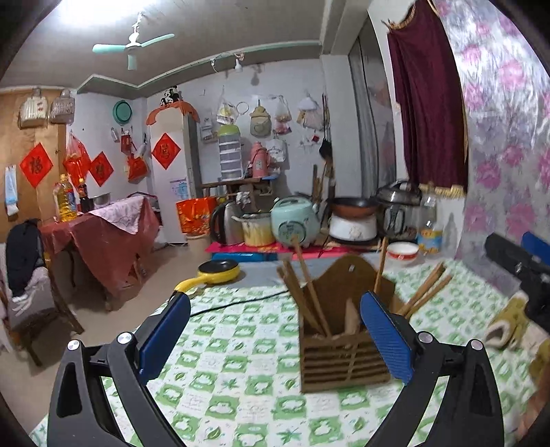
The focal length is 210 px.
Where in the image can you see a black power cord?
(241,302)

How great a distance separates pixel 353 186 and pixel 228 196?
134.8cm

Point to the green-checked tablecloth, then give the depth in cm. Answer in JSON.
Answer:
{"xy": [240, 395], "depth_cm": 24.8}

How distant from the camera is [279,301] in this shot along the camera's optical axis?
0.526 metres

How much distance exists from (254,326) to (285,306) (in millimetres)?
103

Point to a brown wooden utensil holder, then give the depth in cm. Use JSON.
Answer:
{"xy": [340, 347], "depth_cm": 22.7}

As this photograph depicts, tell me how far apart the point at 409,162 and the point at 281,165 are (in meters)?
1.636

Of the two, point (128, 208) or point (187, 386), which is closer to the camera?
point (187, 386)

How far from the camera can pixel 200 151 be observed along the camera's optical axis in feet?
7.794

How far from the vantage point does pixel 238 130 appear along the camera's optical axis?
6.496ft

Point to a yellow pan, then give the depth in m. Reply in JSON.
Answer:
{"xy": [218, 270], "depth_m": 0.685}

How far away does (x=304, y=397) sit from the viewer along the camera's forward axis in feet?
0.788

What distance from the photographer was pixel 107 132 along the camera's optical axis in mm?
1784

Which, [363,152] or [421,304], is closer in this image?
[421,304]

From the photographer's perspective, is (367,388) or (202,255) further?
(202,255)

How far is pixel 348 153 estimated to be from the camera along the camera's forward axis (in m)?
2.047

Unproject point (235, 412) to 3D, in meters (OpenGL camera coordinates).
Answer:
(-0.057, -0.249, -0.215)

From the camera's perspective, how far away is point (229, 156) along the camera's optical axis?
2036 millimetres

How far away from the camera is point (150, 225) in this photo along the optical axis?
1.680m

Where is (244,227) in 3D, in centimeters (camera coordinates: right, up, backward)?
(-15.3, 3.3, -102.4)

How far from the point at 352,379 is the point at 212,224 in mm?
931

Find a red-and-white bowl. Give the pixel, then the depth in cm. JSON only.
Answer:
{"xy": [402, 252], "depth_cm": 63.2}
